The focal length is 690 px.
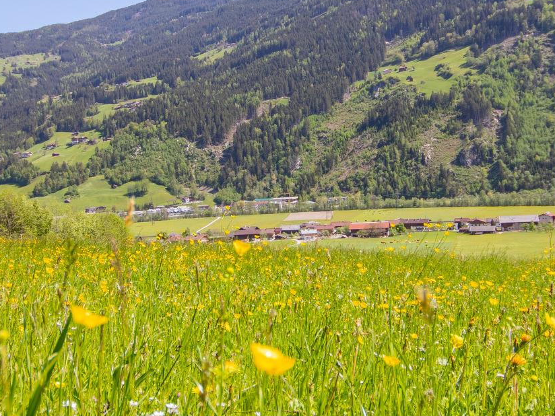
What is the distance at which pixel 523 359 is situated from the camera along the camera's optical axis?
7.31 ft

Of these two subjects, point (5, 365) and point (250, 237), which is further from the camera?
point (250, 237)

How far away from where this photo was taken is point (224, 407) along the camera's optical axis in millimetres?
2173

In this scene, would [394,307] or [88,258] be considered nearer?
[394,307]

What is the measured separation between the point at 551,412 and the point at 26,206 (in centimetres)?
3090

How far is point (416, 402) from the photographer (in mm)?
2230

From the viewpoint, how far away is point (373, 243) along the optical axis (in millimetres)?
14284

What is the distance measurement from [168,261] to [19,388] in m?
5.28

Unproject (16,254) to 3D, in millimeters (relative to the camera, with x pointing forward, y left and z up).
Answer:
(7579, 2865, -502)

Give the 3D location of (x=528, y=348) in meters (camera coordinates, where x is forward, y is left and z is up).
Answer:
(2.95, -1.04, -0.58)

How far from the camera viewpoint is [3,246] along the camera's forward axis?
9583 millimetres

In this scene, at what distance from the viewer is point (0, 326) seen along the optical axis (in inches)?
107

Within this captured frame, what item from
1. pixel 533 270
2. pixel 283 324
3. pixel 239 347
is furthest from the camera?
pixel 533 270

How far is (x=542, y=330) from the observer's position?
11.6 feet

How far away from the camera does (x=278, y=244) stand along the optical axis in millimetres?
13339

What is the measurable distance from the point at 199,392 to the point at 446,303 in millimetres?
3708

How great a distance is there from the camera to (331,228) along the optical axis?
31258mm

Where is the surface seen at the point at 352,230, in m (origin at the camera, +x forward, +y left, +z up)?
(34.90, -3.75, -1.07)

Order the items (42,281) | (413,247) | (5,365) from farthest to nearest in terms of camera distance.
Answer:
(413,247) → (42,281) → (5,365)

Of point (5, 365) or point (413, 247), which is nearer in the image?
point (5, 365)

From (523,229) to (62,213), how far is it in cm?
4776

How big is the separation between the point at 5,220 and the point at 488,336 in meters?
29.7

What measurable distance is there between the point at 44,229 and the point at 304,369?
1116 inches
